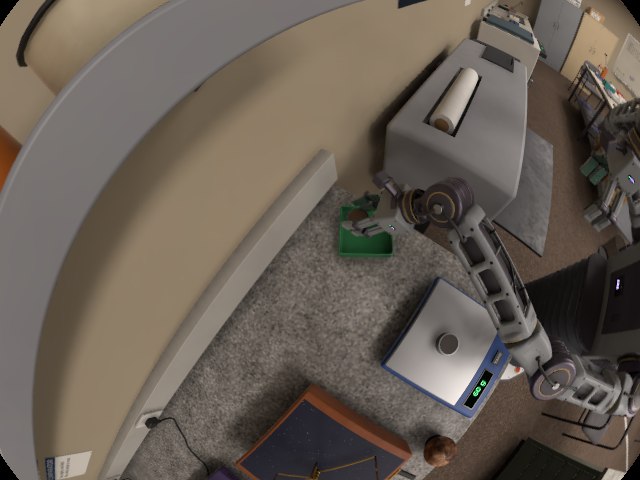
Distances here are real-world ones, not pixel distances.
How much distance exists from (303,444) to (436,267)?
1.786ft

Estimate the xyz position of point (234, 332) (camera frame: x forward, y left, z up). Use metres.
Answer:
(0.580, 0.237, -0.257)

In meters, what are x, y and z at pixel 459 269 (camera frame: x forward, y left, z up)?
(0.543, -0.375, -0.079)

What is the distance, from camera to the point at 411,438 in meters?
0.40

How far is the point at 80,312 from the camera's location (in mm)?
213

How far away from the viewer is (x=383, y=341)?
515mm

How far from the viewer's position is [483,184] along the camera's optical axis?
52.7cm

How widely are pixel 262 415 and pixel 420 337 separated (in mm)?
455

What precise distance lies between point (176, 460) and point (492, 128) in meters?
1.56

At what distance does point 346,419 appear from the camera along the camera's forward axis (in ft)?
1.26

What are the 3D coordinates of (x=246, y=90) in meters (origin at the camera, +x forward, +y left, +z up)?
(0.298, 0.115, 0.233)

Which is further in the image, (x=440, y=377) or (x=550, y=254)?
(x=550, y=254)

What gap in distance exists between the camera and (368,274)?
0.58 meters

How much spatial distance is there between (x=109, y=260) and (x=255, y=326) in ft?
1.36

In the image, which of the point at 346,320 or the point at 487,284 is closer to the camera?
the point at 487,284

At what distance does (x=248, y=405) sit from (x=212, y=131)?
64.5cm

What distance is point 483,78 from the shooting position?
2.160ft

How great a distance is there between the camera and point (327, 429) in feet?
1.25

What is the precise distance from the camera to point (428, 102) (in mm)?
624

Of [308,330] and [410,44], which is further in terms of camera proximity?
[410,44]

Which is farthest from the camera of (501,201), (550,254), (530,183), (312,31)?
(550,254)

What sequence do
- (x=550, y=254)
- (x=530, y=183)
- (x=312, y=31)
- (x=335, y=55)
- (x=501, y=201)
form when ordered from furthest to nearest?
(x=550, y=254) > (x=530, y=183) > (x=501, y=201) > (x=335, y=55) > (x=312, y=31)

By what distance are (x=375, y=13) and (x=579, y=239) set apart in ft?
8.03
